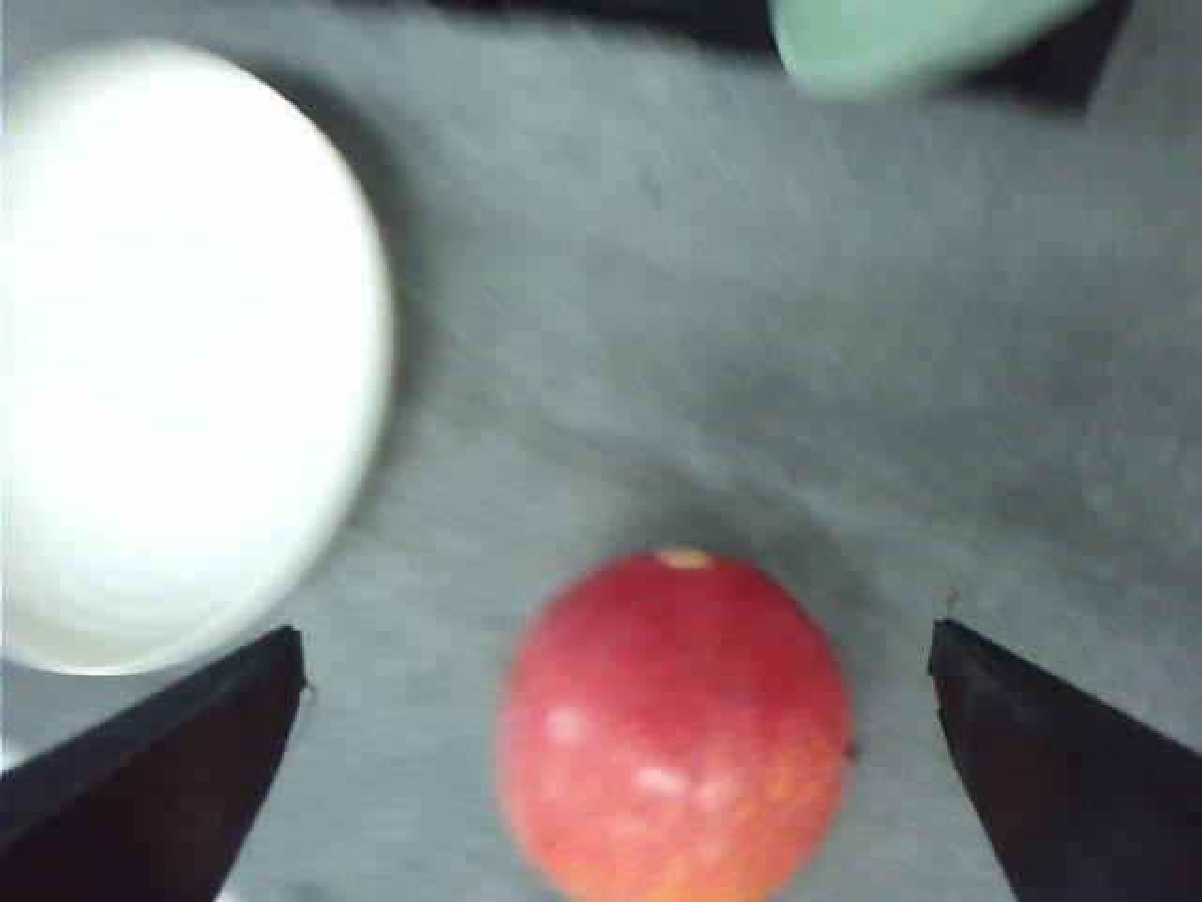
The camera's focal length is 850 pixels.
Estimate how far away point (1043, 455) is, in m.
0.214
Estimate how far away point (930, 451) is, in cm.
22.2
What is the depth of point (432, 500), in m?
0.265
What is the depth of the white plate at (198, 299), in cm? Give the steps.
True size: about 19.5 cm
Edges: (194, 49), (200, 652)
Apparent size = sqrt((200 - 194)^2 + (652 - 49)^2) = 603 px
Distance = focal length * true size / apparent size = 850 * 19.5 / 603 = 27.5 cm
